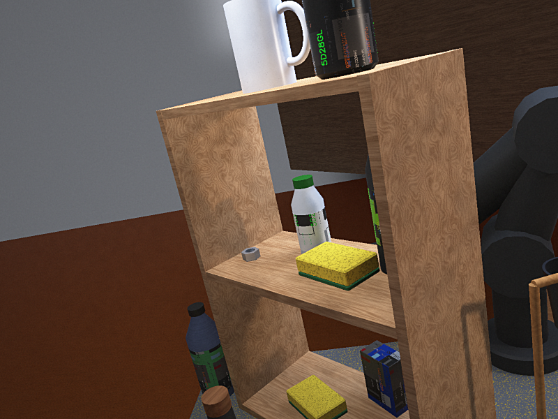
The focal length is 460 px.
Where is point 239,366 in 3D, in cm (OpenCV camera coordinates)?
(-6.9, 27.3, 80.6)

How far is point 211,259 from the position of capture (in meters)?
0.750

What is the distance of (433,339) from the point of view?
0.515 m

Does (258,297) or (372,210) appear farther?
(258,297)

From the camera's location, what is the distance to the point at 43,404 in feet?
7.422

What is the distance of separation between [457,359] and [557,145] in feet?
1.067

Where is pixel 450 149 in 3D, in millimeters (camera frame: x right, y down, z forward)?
(190, -66, 512)

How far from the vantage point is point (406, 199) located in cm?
45.7

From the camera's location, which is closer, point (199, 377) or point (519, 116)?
point (519, 116)

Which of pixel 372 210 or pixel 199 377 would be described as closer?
pixel 372 210

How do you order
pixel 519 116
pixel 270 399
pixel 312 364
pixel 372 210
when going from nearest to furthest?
1. pixel 372 210
2. pixel 519 116
3. pixel 270 399
4. pixel 312 364

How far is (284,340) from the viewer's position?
34.52 inches

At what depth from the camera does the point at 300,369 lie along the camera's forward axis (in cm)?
87.6

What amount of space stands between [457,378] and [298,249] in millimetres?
298

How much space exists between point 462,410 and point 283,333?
0.370 metres

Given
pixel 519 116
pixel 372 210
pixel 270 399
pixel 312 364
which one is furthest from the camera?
pixel 312 364

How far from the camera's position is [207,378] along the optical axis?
843 mm

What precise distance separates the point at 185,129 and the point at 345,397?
510mm

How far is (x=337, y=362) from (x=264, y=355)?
141 mm

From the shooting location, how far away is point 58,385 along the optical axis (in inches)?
94.24

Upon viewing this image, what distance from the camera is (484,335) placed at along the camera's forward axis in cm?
60.7

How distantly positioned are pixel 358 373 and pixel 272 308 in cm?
19.2

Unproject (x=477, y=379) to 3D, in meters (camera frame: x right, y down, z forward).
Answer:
(0.258, 0.220, 0.602)
